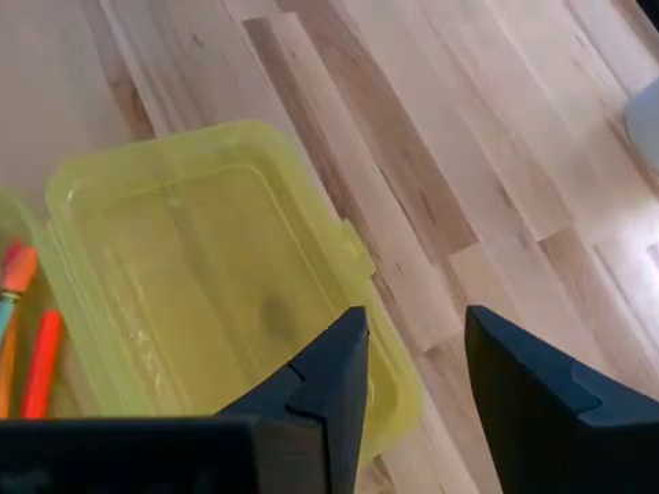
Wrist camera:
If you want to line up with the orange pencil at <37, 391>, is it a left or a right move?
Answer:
Left.
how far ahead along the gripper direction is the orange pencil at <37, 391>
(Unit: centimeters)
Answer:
8.7 cm.
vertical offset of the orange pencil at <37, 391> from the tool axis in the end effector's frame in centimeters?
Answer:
Down by 9.0 cm.
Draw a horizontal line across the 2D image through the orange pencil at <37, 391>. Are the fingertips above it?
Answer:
Yes.
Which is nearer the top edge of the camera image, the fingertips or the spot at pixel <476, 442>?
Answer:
The fingertips.
